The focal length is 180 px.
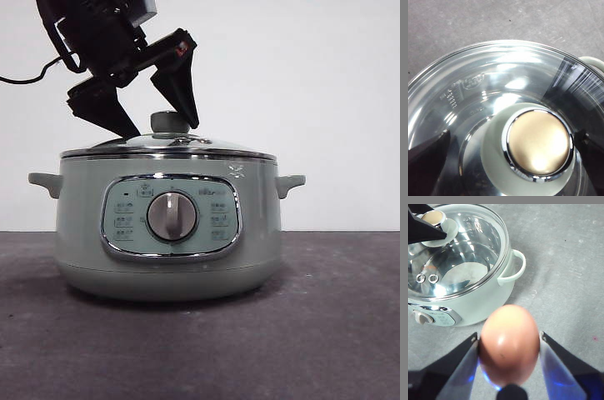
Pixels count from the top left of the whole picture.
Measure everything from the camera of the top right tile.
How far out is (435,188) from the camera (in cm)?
20.5

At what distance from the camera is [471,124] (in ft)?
0.724

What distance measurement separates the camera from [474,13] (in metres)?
0.399

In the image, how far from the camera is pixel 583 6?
1.467 feet

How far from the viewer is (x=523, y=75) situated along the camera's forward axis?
0.721ft

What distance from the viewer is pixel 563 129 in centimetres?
12.0

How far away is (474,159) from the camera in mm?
214

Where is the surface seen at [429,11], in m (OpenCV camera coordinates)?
(-0.155, -0.176, 0.387)

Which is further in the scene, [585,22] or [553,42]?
[585,22]

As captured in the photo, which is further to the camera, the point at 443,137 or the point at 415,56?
the point at 415,56

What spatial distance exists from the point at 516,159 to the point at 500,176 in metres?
0.025

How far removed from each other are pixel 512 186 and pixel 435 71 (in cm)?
12.6

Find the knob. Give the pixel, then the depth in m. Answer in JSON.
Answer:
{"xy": [537, 143], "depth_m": 0.115}

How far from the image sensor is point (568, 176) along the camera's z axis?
13.3cm

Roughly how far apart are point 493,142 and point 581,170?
0.157m

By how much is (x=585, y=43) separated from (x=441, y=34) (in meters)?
0.301

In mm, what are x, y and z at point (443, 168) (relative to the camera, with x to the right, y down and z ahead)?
(-69, 78, 210)

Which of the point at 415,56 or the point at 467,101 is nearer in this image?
the point at 467,101
